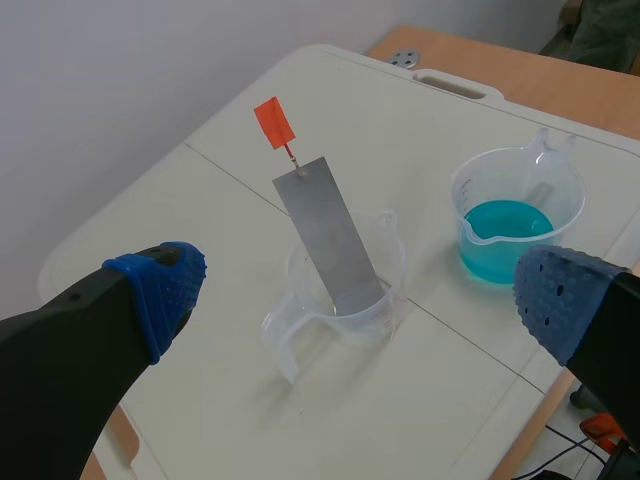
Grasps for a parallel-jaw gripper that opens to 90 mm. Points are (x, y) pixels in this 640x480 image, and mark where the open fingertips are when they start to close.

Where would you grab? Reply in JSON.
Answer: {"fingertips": [[257, 158], [311, 132]]}

